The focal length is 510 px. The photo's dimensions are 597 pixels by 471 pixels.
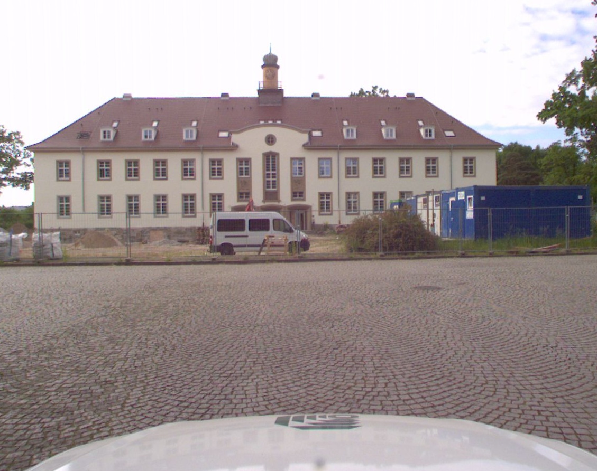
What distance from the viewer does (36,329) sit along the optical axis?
301 inches

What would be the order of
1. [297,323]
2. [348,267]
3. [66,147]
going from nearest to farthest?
1. [297,323]
2. [348,267]
3. [66,147]

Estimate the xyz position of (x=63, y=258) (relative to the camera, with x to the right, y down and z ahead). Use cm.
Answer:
(-946, 91, 2099)

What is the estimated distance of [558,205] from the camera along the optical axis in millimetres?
25217

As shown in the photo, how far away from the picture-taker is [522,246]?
23.1m

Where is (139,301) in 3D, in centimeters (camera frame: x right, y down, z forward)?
(-315, 129, 1031)

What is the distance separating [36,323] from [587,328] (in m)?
8.12

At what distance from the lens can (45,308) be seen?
380 inches

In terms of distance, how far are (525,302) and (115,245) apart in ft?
129

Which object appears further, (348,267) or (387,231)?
(387,231)

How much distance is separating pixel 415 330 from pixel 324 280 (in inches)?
243

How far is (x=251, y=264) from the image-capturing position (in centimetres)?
1902

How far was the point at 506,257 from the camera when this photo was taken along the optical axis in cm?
1933

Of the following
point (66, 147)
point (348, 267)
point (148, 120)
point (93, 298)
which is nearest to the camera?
point (93, 298)

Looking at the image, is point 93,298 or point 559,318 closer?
point 559,318

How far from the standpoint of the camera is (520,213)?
82.4ft

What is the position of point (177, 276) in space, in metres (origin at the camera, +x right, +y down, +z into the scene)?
(-3.37, 1.13, 14.53)

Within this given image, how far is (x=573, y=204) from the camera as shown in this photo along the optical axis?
25292 millimetres

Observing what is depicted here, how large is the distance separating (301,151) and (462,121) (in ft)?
65.0

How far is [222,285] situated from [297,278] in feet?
7.29

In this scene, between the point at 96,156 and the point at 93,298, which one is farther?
the point at 96,156

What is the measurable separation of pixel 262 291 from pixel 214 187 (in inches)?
1779

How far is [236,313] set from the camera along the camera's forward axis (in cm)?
849
